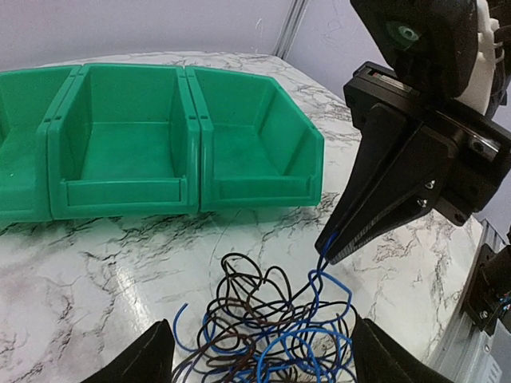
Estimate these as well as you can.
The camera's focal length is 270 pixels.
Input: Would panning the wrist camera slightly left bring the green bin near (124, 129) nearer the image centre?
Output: yes
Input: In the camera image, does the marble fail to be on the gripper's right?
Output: yes
